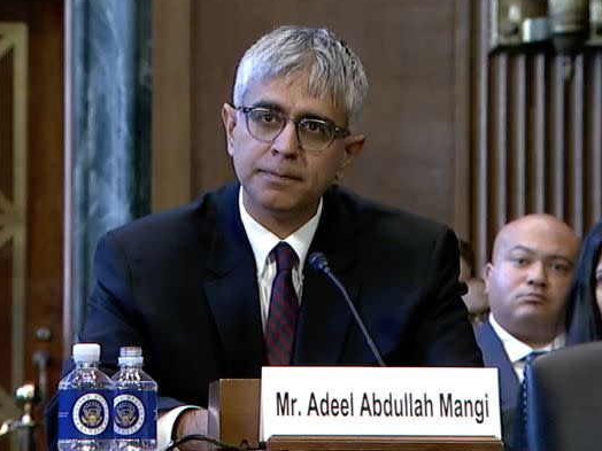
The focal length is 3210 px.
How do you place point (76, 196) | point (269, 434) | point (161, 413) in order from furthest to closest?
point (76, 196) → point (161, 413) → point (269, 434)

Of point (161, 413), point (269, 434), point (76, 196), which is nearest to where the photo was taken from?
point (269, 434)

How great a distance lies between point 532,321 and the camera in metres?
8.64

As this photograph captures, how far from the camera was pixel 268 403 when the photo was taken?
4.39m

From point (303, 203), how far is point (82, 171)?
4222 millimetres

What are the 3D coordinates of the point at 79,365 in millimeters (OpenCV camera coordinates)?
(-353, 224, 5121)

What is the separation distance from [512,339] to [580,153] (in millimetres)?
2184

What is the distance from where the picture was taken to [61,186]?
36.3 feet

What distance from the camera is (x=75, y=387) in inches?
196

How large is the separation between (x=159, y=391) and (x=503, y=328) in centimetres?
290

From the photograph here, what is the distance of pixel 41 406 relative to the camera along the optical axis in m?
10.9

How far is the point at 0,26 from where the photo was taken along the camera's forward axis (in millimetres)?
11070

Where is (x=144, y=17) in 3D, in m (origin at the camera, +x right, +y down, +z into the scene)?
(-0.50, -0.66, 10.24)

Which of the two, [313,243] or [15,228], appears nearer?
[313,243]

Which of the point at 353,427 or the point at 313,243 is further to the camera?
the point at 313,243

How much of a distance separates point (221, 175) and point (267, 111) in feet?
14.7

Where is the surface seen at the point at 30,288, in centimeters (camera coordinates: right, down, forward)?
(-93, 22, 1103)

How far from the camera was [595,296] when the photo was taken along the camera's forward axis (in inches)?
331

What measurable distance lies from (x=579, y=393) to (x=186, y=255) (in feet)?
3.09

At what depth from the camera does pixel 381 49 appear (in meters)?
10.6

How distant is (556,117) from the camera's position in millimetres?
10673

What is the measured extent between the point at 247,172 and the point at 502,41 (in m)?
4.67

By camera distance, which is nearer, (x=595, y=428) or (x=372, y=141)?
(x=595, y=428)
